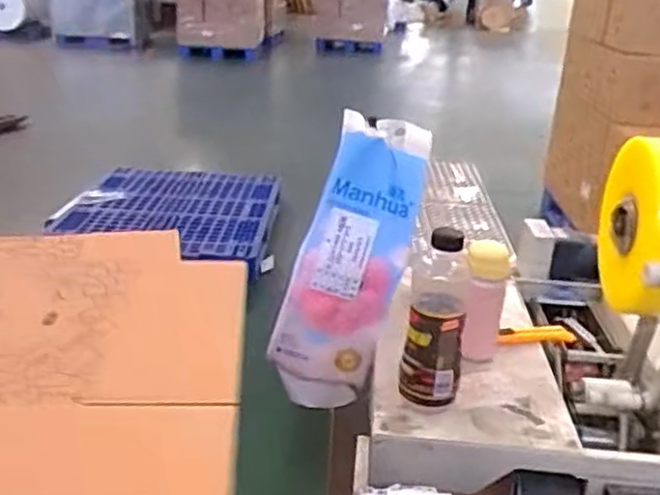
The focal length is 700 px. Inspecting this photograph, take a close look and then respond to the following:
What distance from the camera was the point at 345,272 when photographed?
106.2 cm

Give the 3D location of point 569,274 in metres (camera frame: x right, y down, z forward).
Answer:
(0.463, 0.051, 1.361)

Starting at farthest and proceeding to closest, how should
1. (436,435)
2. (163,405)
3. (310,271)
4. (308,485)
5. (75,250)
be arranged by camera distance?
(308,485) > (310,271) > (75,250) > (436,435) > (163,405)

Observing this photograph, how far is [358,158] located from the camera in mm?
1060

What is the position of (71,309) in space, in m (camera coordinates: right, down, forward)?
(-0.299, 0.072, 0.814)

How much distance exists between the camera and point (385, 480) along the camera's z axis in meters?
0.90

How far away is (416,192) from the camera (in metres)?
1.07

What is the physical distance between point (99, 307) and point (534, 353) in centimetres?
64.5

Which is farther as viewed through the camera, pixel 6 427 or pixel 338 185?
pixel 338 185

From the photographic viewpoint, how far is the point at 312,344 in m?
1.08

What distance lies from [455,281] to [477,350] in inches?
7.83

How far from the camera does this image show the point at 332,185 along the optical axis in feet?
3.49

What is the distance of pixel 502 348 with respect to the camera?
1.10m

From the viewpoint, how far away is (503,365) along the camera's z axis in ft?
3.42

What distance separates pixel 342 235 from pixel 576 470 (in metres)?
0.45

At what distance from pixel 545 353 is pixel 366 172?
399 mm

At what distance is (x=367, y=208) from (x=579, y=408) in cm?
42.5

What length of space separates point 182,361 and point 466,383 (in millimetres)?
436

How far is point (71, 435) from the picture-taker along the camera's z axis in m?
0.60

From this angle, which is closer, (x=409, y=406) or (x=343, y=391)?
(x=409, y=406)

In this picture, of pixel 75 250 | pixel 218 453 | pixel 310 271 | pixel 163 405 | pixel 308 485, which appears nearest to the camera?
pixel 218 453

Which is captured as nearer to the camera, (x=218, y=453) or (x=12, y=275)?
(x=218, y=453)

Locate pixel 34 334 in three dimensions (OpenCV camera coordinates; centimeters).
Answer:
(-31.7, 9.4, 75.6)
